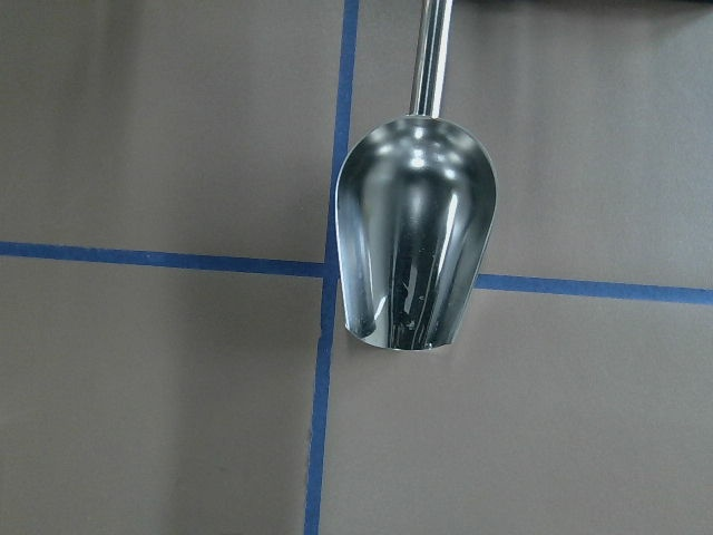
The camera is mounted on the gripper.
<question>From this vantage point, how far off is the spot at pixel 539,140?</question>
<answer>35.2 cm or so.</answer>
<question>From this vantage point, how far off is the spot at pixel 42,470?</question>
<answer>35.4 cm or so.</answer>
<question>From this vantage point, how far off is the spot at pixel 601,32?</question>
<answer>35.4 cm or so.</answer>
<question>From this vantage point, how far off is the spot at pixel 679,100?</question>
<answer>35.0 cm or so.</answer>
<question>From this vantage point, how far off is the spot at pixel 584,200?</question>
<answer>34.9 cm or so.</answer>
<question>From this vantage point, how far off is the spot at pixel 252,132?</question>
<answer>35.9 cm or so.</answer>
